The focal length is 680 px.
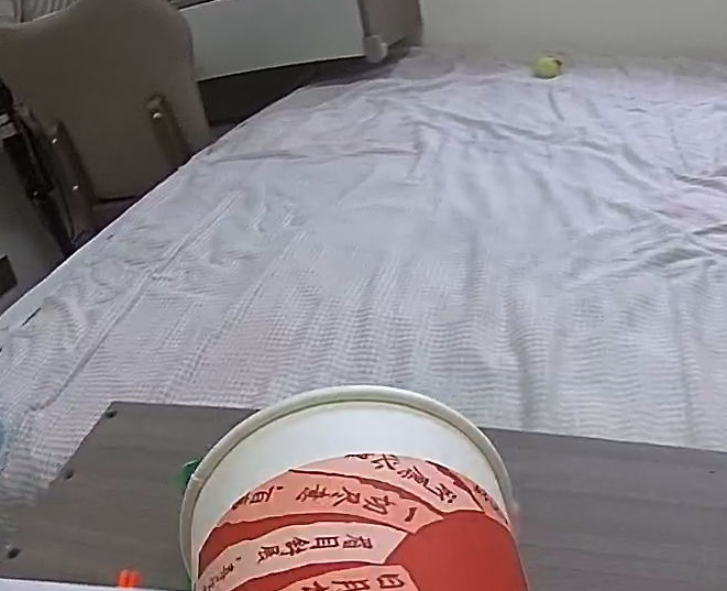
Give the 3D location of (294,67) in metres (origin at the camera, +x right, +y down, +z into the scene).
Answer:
(-0.152, -0.526, 1.479)

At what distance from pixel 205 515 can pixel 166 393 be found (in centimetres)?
45.0

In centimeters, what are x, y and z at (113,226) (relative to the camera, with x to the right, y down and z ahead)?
(-37.4, -12.0, 98.4)

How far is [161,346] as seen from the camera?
61.6cm

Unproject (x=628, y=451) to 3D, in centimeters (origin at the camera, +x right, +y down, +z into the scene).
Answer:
(12.2, 6.6, 28.7)

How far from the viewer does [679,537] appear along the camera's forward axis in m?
0.240

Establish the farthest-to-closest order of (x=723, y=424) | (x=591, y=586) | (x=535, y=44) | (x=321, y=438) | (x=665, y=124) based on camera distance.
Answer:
(x=535, y=44) > (x=665, y=124) > (x=723, y=424) > (x=591, y=586) > (x=321, y=438)

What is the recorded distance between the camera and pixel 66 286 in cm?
78.5

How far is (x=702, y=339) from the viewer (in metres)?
0.507

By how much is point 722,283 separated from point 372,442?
57.3 cm

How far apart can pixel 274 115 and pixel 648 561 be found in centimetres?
116.9

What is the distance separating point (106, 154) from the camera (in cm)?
135.4

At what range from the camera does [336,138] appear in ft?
3.558

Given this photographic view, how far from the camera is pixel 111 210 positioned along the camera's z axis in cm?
145.0

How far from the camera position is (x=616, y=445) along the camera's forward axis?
0.291 m

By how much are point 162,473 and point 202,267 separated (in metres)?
0.443

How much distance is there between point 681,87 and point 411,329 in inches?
39.01

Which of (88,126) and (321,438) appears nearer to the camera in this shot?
(321,438)

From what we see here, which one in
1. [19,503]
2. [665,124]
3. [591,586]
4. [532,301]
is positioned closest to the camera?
[591,586]

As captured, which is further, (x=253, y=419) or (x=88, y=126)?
(x=88, y=126)

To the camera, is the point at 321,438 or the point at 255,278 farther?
the point at 255,278

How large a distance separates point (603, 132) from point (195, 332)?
0.690m

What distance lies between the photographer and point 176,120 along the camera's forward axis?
127.2 cm
